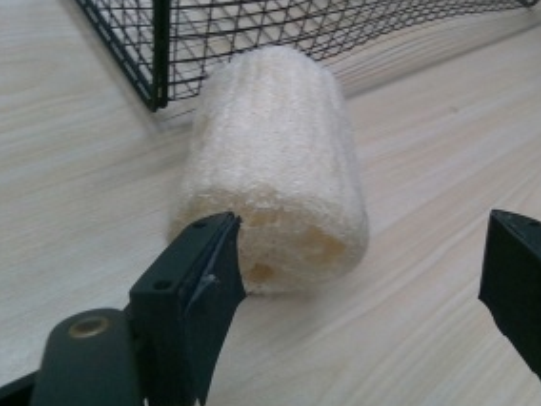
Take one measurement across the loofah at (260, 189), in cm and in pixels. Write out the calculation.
Physical size ≈ 9.0 cm
Edge pixels: (236, 58), (279, 292)
Size in the image = √((279 − 236)² + (292 − 58)²) = 238 px
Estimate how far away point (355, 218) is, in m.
0.13
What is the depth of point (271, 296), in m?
0.17
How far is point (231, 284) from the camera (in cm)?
9.2
